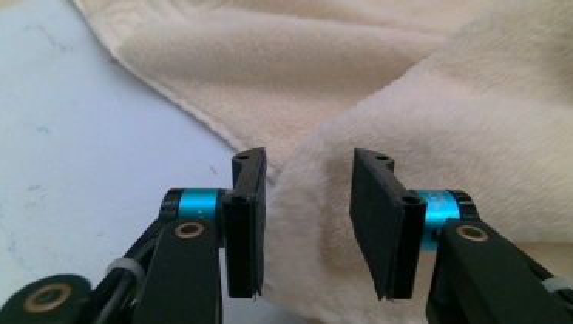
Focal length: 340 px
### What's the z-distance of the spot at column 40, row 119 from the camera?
178 millimetres

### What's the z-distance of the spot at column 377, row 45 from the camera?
183 millimetres

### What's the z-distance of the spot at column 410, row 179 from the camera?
120 millimetres

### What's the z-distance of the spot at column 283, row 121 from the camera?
186 millimetres

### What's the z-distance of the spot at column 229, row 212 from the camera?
74 millimetres

